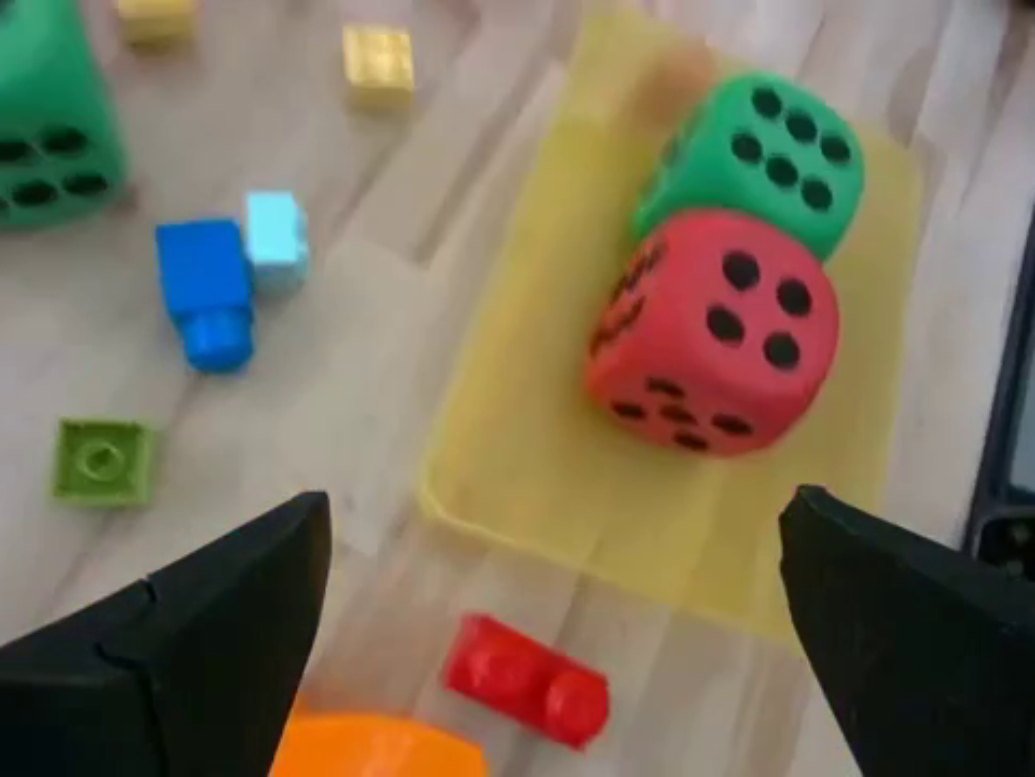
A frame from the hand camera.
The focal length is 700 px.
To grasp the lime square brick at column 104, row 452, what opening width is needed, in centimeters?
roughly 3.4 cm

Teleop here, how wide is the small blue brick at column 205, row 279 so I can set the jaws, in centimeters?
Maybe 3.3 cm.

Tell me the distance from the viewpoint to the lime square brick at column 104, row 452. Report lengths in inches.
The depth is 10.4 in.

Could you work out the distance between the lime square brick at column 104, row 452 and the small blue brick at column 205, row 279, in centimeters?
About 7.7 cm apart.

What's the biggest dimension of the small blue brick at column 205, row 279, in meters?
Around 0.062 m, longest side.

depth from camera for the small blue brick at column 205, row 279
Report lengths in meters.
That's 0.278 m.

